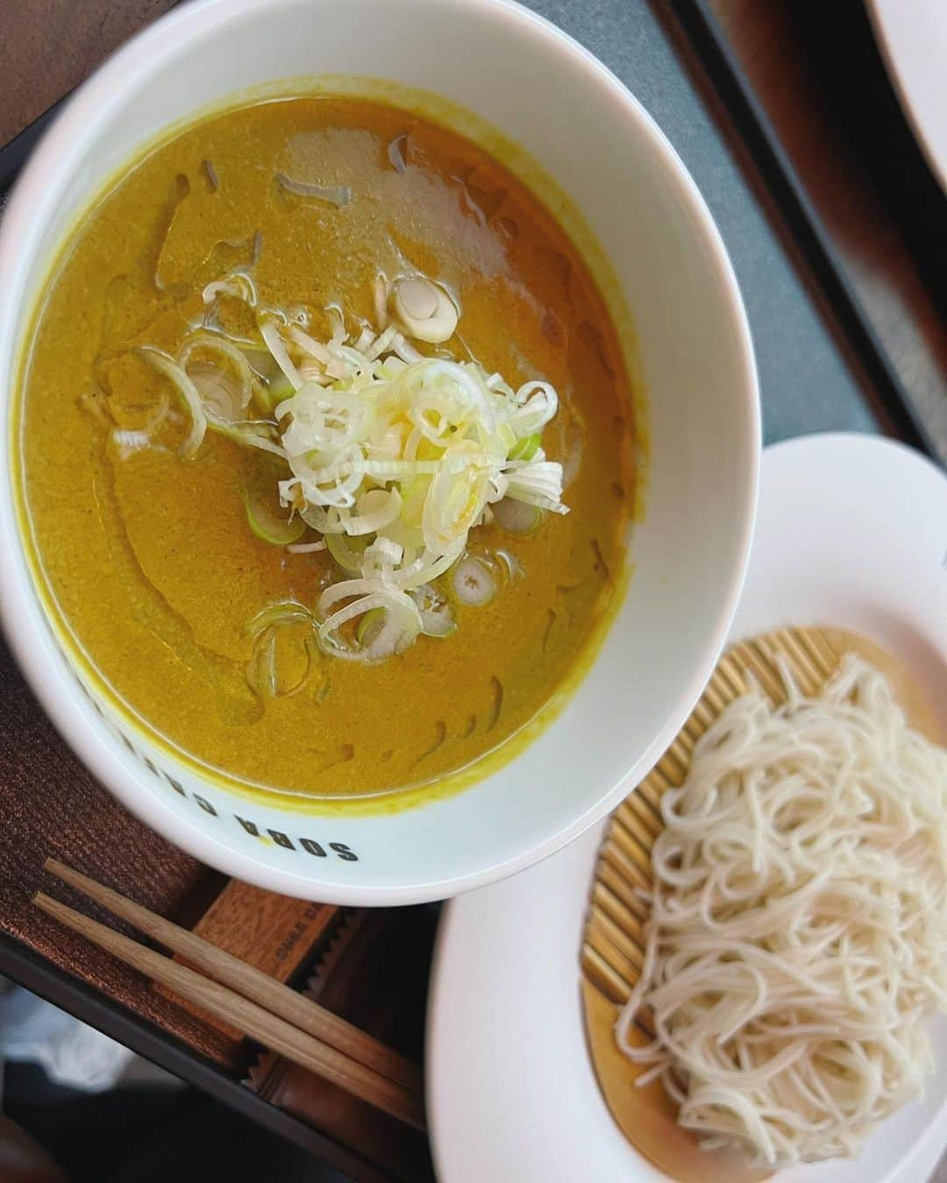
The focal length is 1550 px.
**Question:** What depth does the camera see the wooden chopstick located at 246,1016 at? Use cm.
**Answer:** 43.1 centimeters

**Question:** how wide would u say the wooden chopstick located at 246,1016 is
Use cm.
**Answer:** 0.8 centimeters

